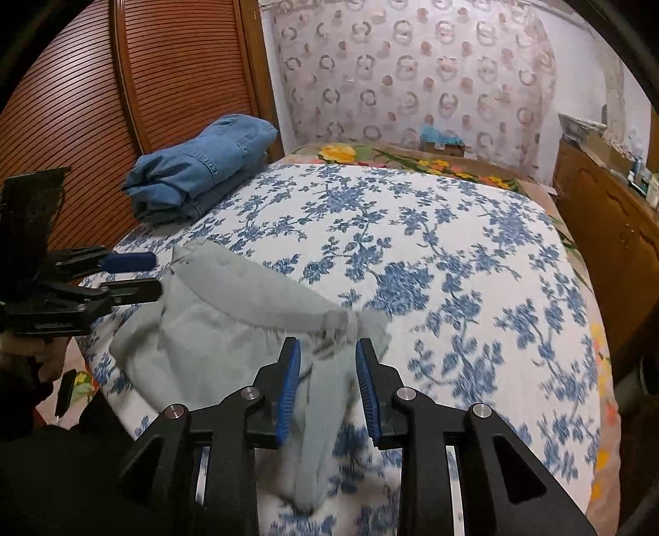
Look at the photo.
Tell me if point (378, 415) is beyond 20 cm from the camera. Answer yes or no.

No.

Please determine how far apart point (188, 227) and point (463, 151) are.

Roughly 186.3 cm.

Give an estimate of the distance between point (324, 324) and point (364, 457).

Roughly 9.3 cm.

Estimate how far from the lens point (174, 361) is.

Roughly 15.8 cm.

